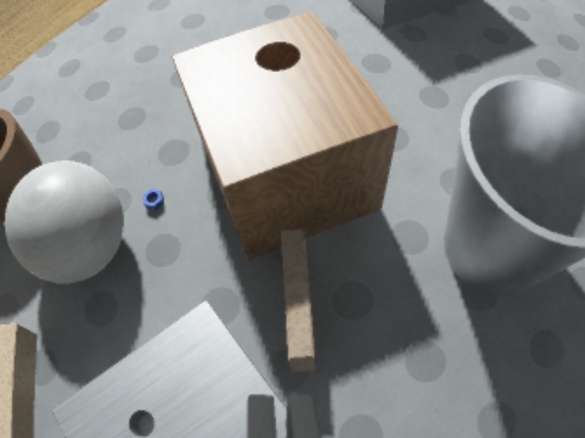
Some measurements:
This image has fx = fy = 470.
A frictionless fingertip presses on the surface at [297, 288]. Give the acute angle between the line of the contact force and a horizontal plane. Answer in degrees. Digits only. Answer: 89
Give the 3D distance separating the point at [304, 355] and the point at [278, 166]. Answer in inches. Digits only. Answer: 2.7
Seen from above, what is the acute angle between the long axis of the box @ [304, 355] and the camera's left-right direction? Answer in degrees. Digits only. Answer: 86
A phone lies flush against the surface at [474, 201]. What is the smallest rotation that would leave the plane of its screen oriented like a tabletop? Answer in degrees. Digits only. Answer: 82
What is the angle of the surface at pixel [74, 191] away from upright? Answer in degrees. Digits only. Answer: 53
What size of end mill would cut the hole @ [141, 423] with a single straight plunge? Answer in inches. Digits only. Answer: 0.4
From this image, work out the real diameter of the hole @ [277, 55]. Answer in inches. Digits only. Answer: 0.8
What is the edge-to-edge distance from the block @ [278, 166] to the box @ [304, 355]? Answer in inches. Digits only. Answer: 0.2
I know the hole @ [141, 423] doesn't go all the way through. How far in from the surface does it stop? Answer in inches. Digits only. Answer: 0.5
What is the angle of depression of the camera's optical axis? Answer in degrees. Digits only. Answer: 61
